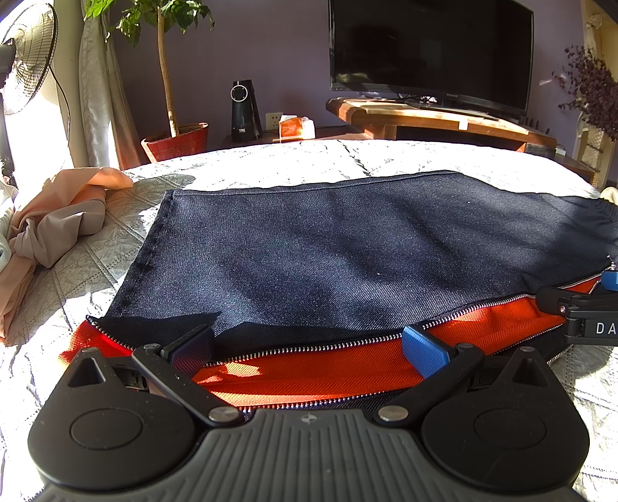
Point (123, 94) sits 787 mm from the camera.
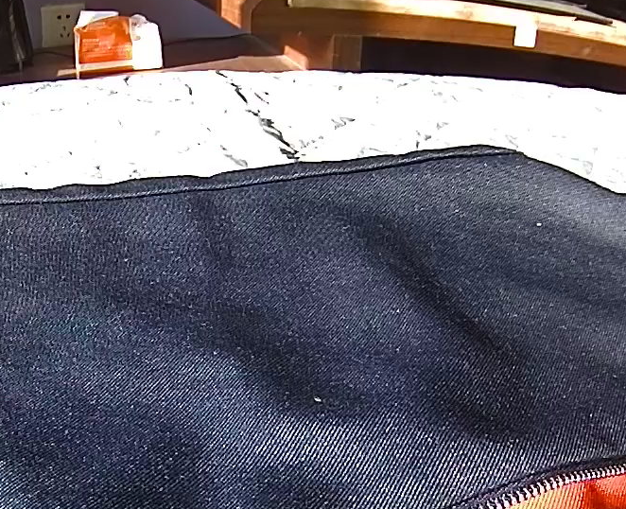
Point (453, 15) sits 1033 mm from the camera.
